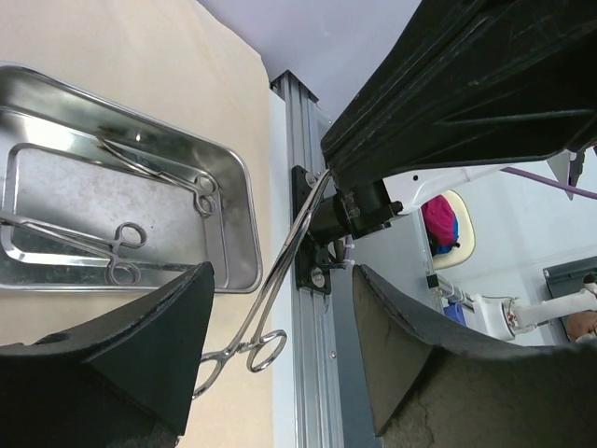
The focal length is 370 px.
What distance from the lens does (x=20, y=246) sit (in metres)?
0.250

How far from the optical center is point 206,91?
1.531 ft

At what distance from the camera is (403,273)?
0.782 meters

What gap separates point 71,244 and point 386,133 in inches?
10.32

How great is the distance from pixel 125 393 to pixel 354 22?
64.8 centimetres

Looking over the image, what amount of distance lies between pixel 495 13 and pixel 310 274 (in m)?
0.431

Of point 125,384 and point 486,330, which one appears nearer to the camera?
point 125,384

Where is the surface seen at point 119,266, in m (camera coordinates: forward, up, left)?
(0.302, -0.031, 0.146)

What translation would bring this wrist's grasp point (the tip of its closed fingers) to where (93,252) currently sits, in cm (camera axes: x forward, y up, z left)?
(13.9, -0.2, 15.6)

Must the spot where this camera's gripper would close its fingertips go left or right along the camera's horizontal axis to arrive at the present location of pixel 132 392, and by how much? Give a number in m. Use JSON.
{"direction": "left", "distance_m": 0.029}

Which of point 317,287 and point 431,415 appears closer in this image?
point 431,415

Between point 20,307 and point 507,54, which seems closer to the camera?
point 507,54

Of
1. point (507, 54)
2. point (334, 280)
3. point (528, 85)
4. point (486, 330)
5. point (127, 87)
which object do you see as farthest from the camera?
point (486, 330)

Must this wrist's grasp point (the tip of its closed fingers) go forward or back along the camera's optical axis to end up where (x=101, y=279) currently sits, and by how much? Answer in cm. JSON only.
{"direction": "forward", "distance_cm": 13.7}

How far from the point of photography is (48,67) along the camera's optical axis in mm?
310

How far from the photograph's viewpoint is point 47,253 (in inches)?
10.33

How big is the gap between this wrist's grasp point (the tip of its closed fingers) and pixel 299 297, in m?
0.338

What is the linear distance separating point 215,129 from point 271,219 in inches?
5.31

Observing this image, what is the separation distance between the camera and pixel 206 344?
341mm

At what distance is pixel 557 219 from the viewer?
80.36 inches

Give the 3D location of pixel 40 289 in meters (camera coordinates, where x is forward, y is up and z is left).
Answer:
(0.217, -0.037, 0.153)

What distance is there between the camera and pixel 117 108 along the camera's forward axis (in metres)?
0.302

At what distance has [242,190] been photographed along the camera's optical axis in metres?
0.405

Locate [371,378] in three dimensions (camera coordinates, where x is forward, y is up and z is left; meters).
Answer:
(0.112, -0.046, -0.023)

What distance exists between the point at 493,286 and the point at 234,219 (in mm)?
2179

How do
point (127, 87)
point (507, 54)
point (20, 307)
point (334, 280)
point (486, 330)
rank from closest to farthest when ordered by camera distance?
point (507, 54) → point (20, 307) → point (127, 87) → point (334, 280) → point (486, 330)

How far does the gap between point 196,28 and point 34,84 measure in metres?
0.291
